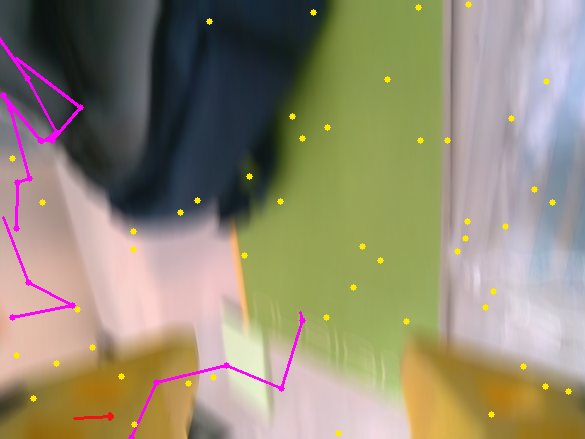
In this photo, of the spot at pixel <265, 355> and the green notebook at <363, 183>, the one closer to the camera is the green notebook at <363, 183>.
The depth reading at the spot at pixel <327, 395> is 0.230 m.
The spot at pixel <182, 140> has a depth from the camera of 0.160 m.
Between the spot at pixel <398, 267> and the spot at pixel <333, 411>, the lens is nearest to the spot at pixel <398, 267>.
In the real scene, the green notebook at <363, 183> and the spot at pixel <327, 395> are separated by 0.140 m, point to point.
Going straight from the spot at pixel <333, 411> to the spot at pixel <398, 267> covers 0.120 m.
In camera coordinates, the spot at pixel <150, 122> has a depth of 0.155 m.
